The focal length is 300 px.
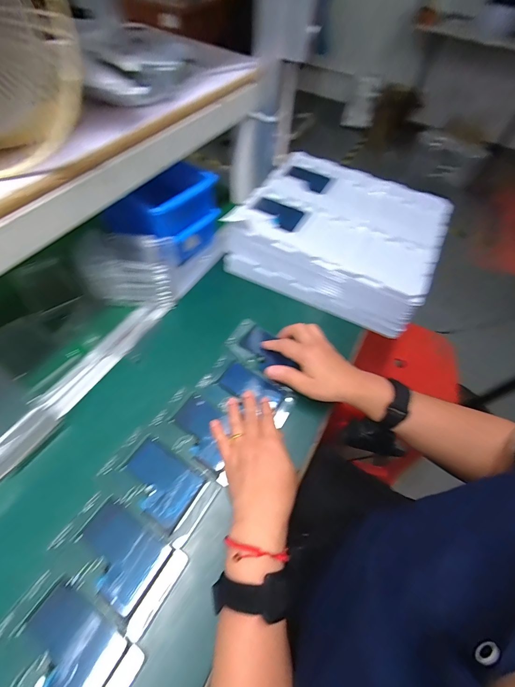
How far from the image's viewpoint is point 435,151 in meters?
1.900

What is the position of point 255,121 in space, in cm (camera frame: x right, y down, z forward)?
(-0.4, -39.7, 54.0)

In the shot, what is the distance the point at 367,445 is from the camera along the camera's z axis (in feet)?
1.280

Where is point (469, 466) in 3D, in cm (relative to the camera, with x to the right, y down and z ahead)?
(24.6, 14.3, 35.0)

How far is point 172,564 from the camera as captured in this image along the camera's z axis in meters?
0.309

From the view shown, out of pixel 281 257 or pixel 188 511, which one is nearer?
pixel 188 511

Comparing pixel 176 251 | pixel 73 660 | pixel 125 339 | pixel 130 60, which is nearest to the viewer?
pixel 73 660

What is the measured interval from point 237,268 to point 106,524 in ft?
1.341

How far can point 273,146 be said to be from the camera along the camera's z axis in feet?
1.946

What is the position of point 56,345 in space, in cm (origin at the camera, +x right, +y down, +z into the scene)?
(-28.7, 0.3, 43.2)

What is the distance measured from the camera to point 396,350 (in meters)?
0.845

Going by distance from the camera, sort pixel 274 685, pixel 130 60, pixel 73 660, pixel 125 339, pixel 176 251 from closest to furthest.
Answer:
1. pixel 274 685
2. pixel 73 660
3. pixel 130 60
4. pixel 125 339
5. pixel 176 251

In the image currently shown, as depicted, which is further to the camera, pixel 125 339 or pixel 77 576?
pixel 125 339

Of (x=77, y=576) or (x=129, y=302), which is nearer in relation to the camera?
(x=77, y=576)

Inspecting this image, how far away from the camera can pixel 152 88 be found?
350 mm

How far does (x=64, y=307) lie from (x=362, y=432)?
46.8 centimetres

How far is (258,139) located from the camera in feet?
1.855

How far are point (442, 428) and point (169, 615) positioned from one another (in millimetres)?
355

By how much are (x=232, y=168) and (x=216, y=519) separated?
0.623m

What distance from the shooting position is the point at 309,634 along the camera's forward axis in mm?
260

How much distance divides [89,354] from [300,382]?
0.998 ft

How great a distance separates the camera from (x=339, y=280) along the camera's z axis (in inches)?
18.13
